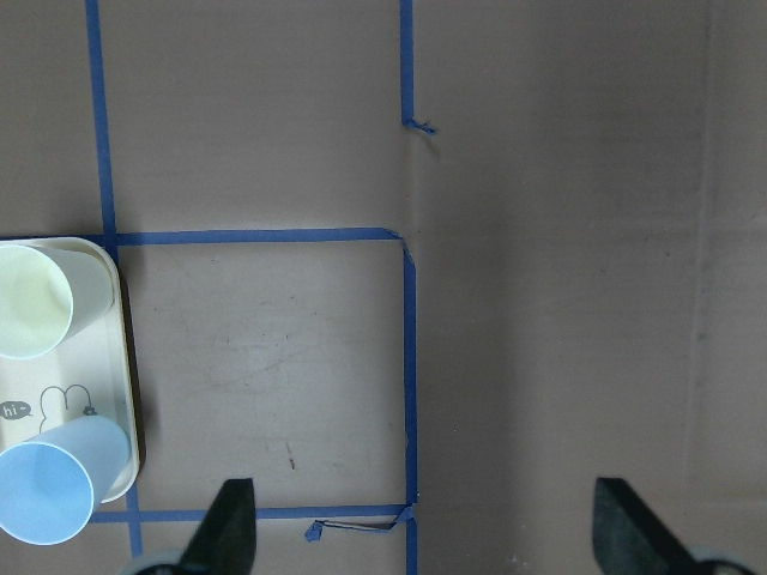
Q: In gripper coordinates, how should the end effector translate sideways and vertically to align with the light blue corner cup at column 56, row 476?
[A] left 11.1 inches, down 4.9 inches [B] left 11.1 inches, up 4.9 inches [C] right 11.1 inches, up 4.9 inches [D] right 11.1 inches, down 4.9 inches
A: [A] left 11.1 inches, down 4.9 inches
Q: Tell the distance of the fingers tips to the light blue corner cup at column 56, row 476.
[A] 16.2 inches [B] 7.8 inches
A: [A] 16.2 inches
